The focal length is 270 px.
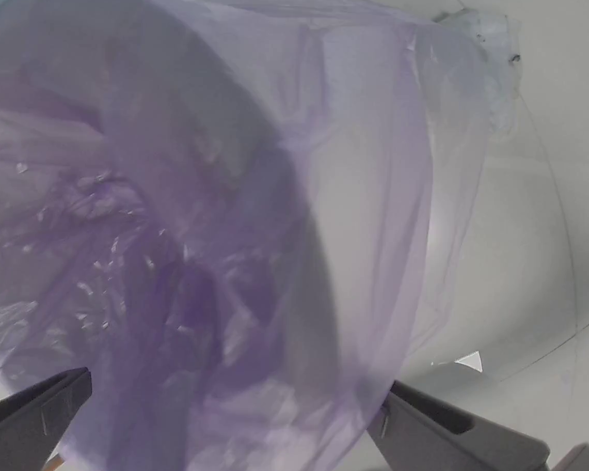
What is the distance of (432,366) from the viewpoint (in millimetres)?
305

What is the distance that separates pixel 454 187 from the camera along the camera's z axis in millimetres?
254

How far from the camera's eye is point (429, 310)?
286mm

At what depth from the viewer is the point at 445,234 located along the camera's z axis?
0.871ft

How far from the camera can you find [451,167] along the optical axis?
0.826 feet

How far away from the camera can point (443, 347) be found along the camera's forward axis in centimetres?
29.6

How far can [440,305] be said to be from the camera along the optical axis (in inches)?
11.19

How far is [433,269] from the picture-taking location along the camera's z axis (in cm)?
27.4

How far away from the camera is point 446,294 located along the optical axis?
0.918 feet
